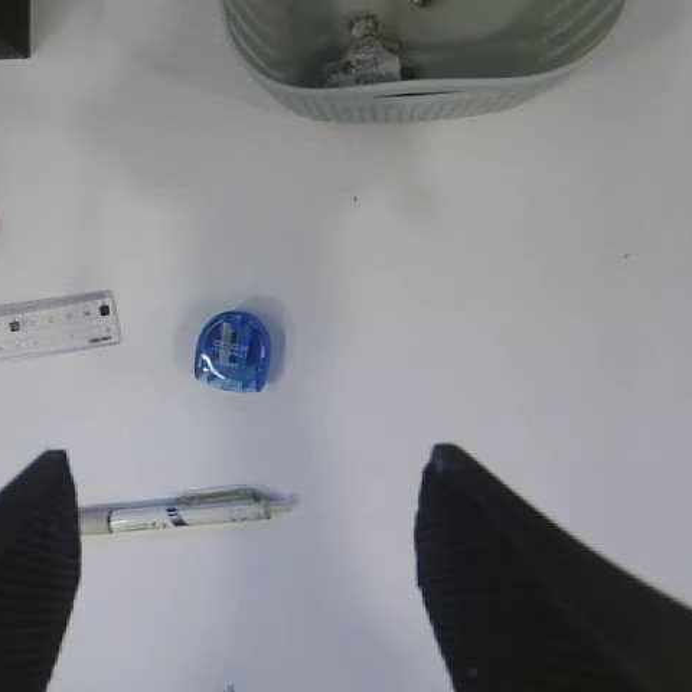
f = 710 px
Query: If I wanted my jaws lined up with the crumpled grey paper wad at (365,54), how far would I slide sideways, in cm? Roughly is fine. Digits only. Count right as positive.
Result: 6
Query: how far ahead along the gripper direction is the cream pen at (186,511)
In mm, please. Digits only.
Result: 191
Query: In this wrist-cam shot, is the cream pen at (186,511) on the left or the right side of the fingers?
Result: left
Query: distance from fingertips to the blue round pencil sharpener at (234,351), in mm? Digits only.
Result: 229
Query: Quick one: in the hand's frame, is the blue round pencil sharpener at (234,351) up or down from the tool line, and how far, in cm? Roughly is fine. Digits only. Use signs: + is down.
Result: 9
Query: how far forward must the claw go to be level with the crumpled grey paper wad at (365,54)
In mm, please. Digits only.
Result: 259
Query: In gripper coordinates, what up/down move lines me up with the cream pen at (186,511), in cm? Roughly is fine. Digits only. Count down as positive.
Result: 17
